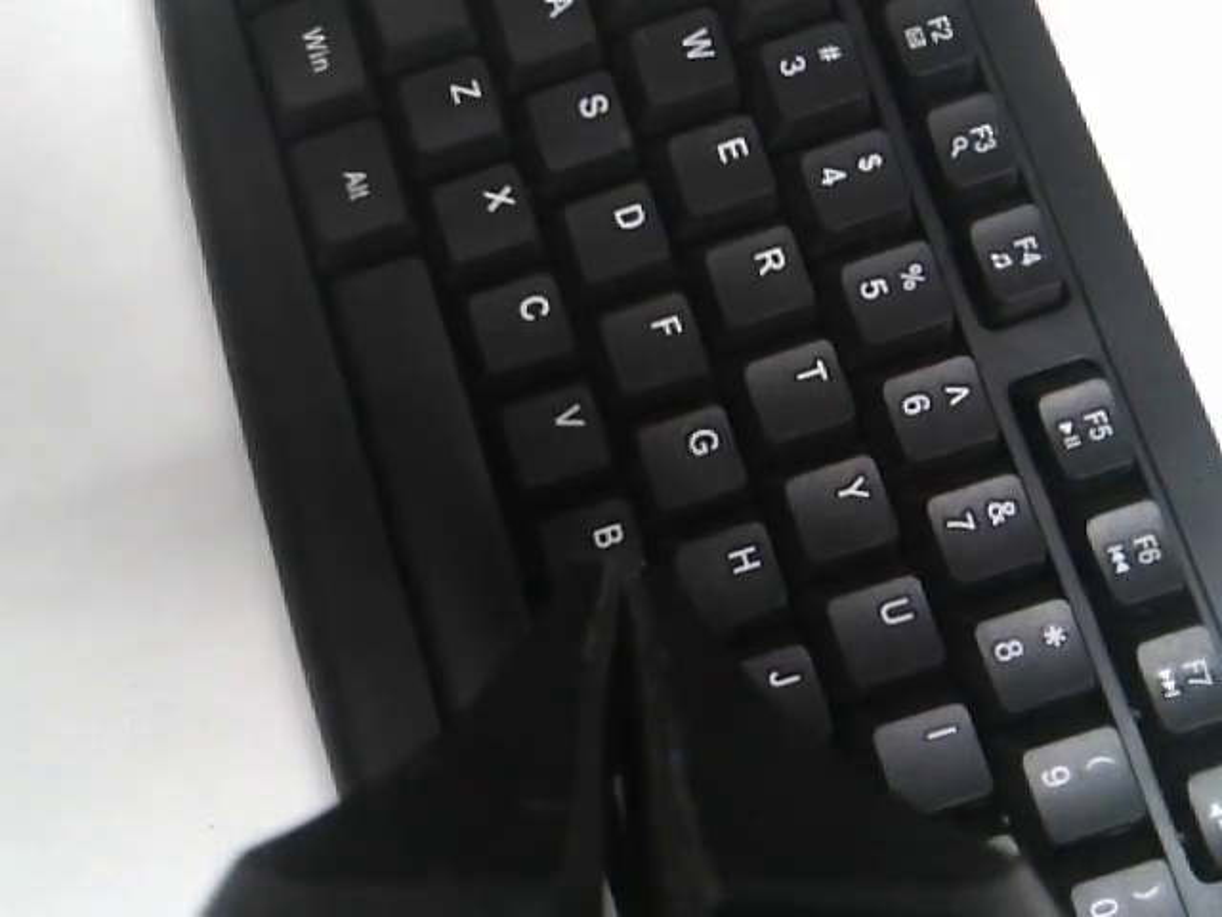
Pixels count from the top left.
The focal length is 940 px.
Looking at the picture, what's the actual width of the key located at <936, 768>? Answer in centimetres. Leave out the unit.
=> 1.4
